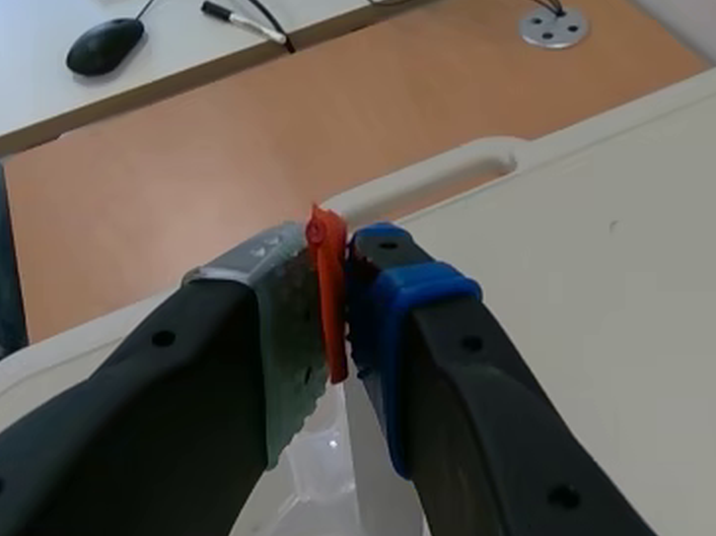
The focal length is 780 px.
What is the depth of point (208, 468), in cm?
9.1
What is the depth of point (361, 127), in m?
0.781
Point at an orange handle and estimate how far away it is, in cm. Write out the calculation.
Pixel: (330, 284)
Edge pixels: (327, 209), (327, 365)
Size in the image = 365 - 209 = 156 px
True size ≈ 2.5 cm
Depth = focal length × true size / size in the image = 780 × 2.5 / 156 = 12.5 cm
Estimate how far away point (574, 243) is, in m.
0.379
